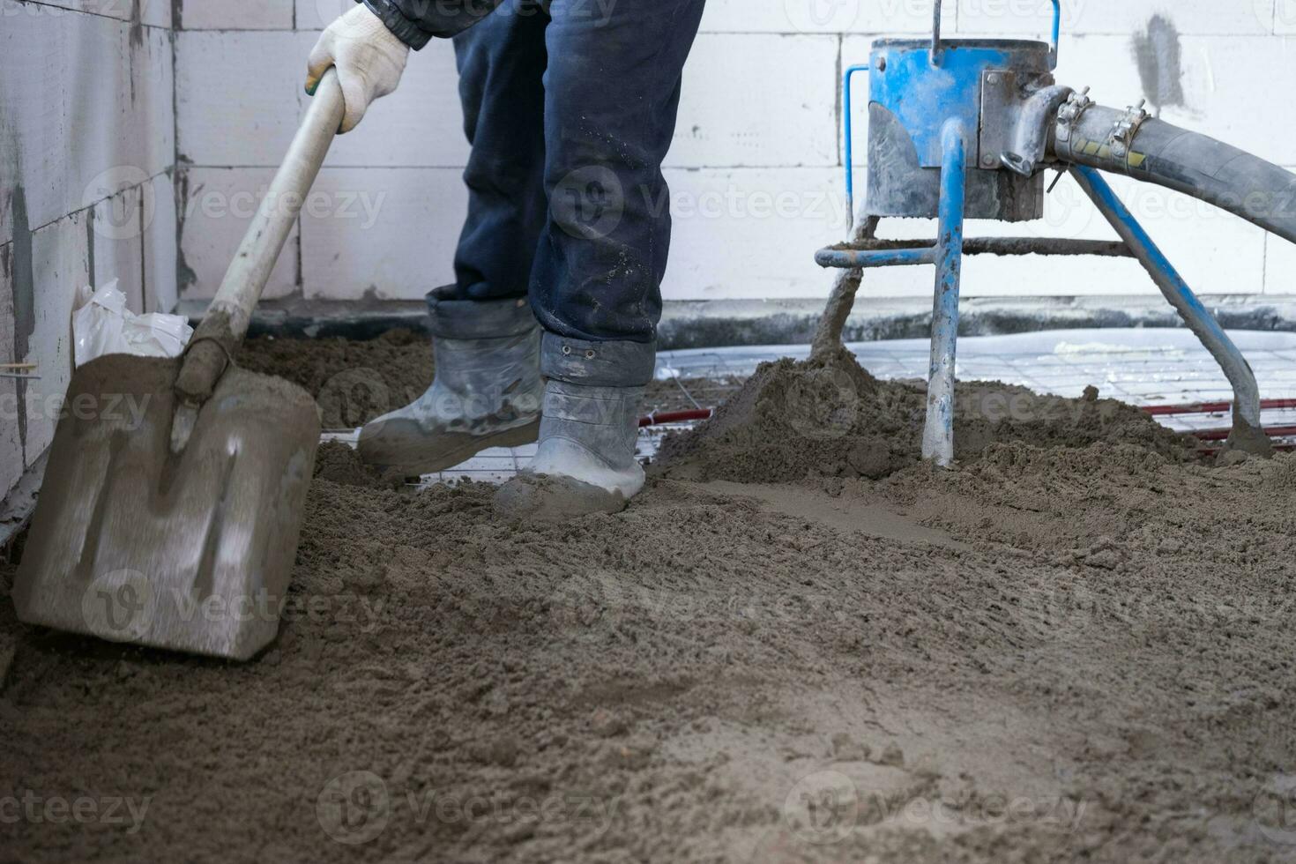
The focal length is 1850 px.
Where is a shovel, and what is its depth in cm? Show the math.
Position in the image: (184, 469)
Edges: (117, 640), (334, 75)
Size in the image = sqrt((334 - 117)**2 + (640 - 75)**2) = 605 px
Real size ~ 79.3 cm
Depth = focal length * real size / size in the image = 1850 * 79.3 / 605 = 242.5 cm
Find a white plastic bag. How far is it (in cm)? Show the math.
Position in the image: (124, 329)
Edges: (73, 323), (192, 334)
Size in the image = sqrt((192 - 73)**2 + (334 - 323)**2) = 120 px
Real size ~ 20.3 cm
Depth = focal length * real size / size in the image = 1850 * 20.3 / 120 = 313.0 cm
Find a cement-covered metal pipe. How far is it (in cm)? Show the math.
Position in the image: (1188, 311)
Edges: (1086, 166), (1270, 451)
Size in the image = sqrt((1270 - 1086)**2 + (451 - 166)**2) = 339 px
Real size ~ 60.2 cm
Depth = focal length * real size / size in the image = 1850 * 60.2 / 339 = 328.5 cm
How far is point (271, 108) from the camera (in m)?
4.316
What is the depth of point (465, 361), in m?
3.202
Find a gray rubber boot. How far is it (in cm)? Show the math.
Position in the image: (465, 389)
Edges: (400, 469), (530, 309)
Size in the image = sqrt((530 - 400)**2 + (469 - 309)**2) = 206 px
Real size ~ 35.8 cm
Depth = focal length * real size / size in the image = 1850 * 35.8 / 206 = 321.5 cm
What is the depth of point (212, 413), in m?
2.481
